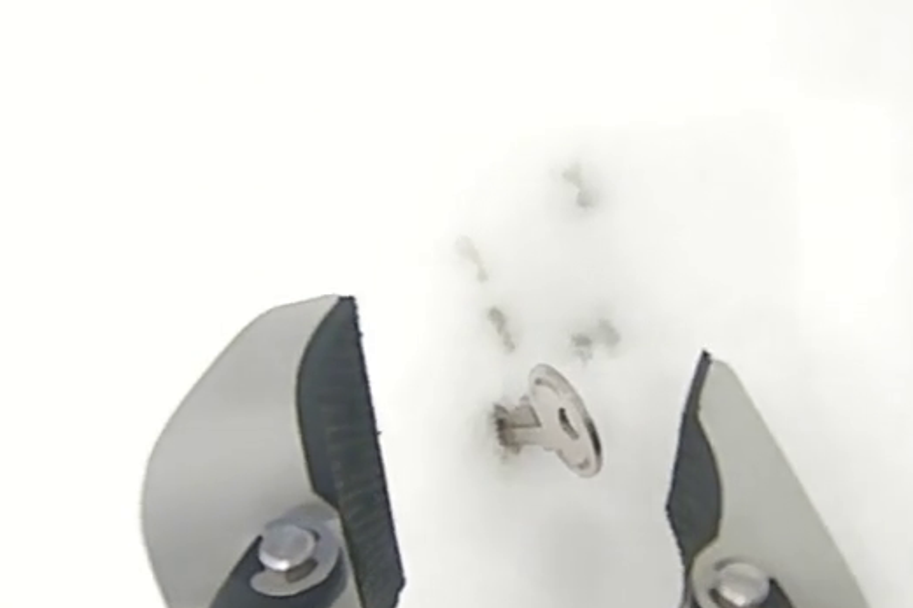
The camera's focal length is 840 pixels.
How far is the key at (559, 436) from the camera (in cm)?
15.1
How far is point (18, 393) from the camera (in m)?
0.187
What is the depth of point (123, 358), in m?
0.178
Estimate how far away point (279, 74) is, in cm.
16.5
